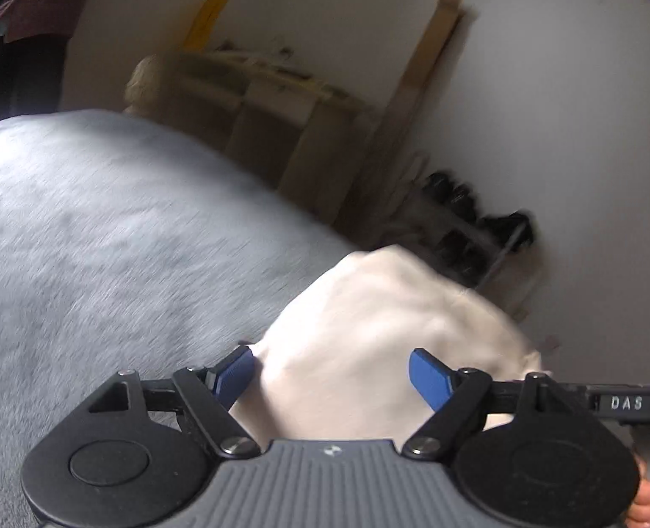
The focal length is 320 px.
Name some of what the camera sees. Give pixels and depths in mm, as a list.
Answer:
- wall (477, 110): 1048 mm
- bed cover (117, 227): 254 mm

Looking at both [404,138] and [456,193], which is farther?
[404,138]

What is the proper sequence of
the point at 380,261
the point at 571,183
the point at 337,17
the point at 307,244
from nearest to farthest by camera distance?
the point at 380,261 → the point at 307,244 → the point at 571,183 → the point at 337,17

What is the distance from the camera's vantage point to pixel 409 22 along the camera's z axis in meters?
1.034

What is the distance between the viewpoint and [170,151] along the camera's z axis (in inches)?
18.54

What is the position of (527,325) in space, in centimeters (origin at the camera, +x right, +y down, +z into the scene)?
(88.2, 26.1, 115.3)

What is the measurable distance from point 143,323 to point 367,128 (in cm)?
119.2

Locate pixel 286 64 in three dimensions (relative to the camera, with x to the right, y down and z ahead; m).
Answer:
(-0.177, -0.900, 1.214)

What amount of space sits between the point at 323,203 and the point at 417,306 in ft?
3.838

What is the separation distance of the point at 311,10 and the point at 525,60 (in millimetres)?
1016

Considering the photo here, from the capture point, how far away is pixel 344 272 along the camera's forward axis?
8.71 inches

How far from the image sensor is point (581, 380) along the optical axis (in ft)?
3.482

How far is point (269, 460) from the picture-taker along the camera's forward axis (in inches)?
2.13

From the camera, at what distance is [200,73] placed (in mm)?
1077

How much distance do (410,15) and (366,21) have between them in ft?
0.674

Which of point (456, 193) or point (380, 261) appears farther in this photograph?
point (456, 193)

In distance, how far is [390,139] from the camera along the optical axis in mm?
1165

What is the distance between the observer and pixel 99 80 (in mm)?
834
